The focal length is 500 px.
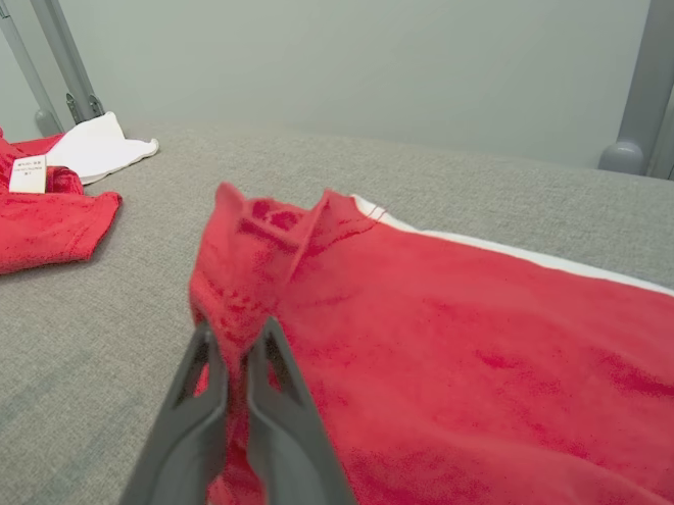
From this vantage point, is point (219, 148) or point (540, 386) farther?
point (219, 148)

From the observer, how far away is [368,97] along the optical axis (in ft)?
2.430

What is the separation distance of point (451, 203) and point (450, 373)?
176mm

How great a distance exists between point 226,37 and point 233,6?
5.0cm

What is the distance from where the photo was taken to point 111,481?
192mm

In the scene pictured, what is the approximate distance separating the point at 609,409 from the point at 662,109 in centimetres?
51.4

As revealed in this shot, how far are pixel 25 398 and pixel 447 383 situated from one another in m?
0.207

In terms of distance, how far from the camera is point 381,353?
170 millimetres

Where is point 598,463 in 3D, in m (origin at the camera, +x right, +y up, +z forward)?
(0.070, -0.058, 0.151)

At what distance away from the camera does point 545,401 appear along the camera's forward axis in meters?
0.161

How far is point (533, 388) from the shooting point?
0.164 m

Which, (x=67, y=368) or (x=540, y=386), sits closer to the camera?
(x=540, y=386)

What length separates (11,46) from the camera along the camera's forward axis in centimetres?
90.8

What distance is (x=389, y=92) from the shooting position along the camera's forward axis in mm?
719

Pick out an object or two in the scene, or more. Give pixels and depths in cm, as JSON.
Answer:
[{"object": "red garment", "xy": [462, 414], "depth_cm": 15.6}]

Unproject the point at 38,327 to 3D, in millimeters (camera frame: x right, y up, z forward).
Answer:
(-175, -44, 270)

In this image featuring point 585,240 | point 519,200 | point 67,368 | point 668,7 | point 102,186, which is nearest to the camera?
point 67,368

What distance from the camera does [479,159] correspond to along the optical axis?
14.96 inches
